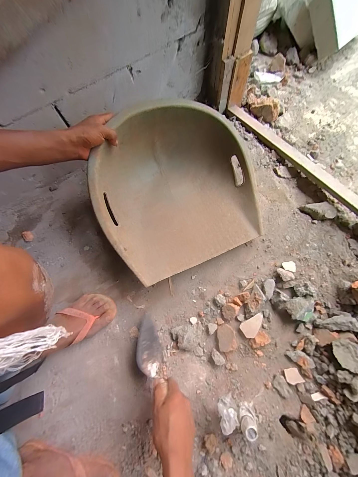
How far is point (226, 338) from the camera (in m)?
0.470
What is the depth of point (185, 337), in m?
0.463
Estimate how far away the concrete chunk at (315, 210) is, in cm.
54.6
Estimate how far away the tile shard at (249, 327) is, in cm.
48.1
